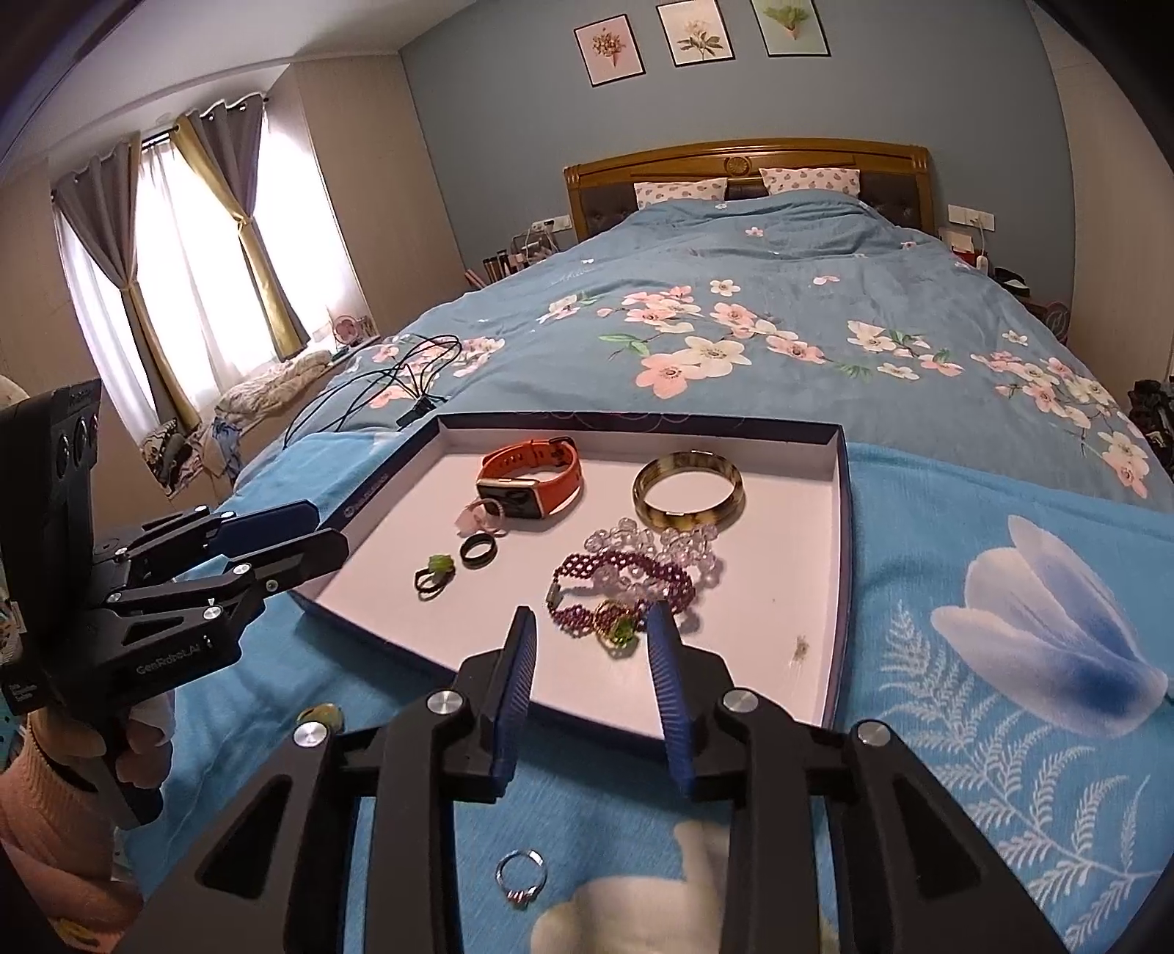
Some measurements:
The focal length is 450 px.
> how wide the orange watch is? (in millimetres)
63
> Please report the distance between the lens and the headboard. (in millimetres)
1177
